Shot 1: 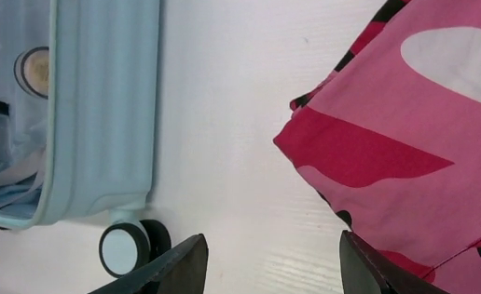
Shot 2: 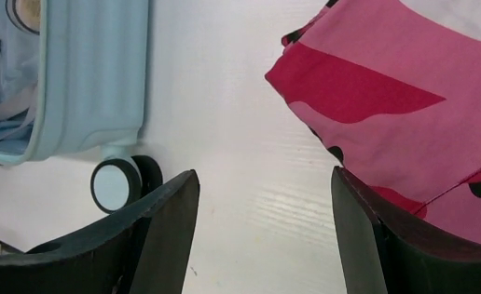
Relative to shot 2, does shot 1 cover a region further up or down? up
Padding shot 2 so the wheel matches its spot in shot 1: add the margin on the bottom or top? top
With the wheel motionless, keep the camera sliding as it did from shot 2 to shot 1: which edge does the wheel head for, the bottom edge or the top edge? the bottom edge
